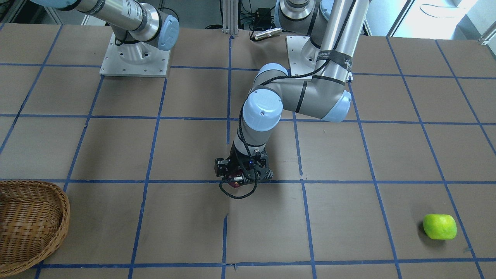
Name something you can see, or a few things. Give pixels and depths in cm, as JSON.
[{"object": "black power adapter box", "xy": [262, 18], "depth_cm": 224.2}, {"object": "aluminium frame post", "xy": [230, 21], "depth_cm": 114.5}]
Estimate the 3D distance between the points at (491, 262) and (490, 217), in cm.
13.8
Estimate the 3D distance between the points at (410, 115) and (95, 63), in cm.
124.1
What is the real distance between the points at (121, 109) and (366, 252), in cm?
92.9
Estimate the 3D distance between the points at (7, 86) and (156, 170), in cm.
67.9
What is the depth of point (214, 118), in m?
0.971
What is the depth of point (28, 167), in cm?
84.4
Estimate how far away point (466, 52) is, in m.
1.209
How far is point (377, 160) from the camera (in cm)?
91.2
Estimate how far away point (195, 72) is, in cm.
107.5
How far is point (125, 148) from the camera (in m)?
0.899
